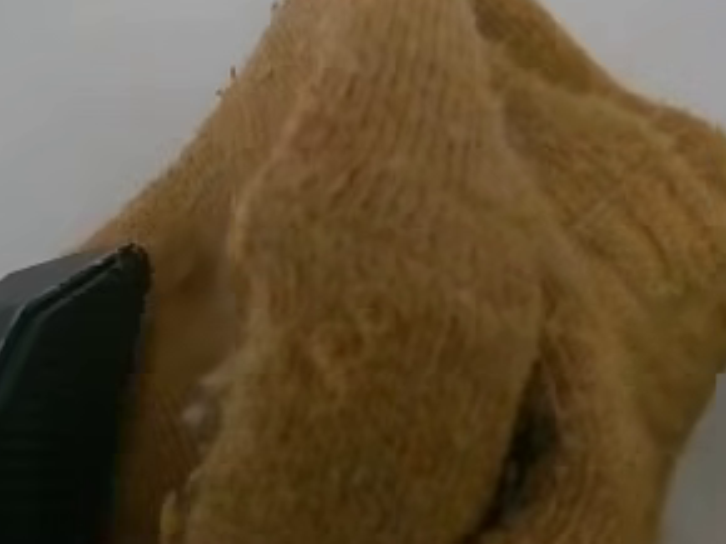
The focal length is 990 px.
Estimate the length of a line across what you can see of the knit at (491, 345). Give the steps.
True size: about 5.6 cm
Endpoints: (152, 314), (721, 366)
Apparent size = sqrt((721 - 152)^2 + (366 - 314)^2) = 571 px
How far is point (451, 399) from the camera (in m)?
0.07
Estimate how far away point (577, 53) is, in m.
0.11
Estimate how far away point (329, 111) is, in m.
0.08
